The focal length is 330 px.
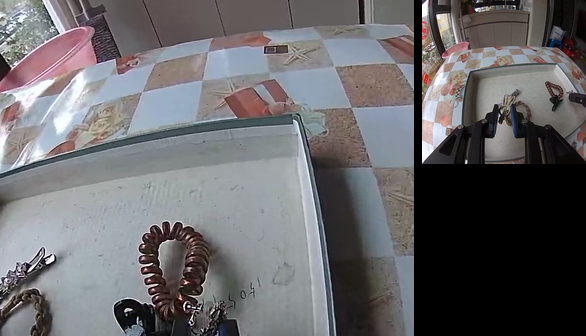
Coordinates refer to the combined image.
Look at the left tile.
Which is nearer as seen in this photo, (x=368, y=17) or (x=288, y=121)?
(x=288, y=121)

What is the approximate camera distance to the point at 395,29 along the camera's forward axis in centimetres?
34.4

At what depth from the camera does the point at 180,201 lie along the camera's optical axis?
0.215m

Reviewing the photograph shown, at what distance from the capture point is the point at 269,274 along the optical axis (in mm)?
164

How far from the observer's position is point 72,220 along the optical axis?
0.230 metres

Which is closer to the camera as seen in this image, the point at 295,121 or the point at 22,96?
the point at 295,121

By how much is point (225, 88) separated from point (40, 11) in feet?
4.743

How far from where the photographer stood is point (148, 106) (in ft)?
1.032

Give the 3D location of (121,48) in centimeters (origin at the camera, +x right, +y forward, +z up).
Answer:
(-38.5, 145.5, 58.0)

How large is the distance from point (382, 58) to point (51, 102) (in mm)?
391

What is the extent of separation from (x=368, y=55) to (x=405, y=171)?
0.160 m

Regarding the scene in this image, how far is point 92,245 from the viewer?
20.7cm

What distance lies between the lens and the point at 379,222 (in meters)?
0.172

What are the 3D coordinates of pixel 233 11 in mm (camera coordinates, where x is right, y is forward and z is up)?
(110, 1294, 676)

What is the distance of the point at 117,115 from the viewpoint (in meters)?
0.320

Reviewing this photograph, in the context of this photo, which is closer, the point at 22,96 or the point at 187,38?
the point at 22,96

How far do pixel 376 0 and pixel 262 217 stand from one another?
1.235 m
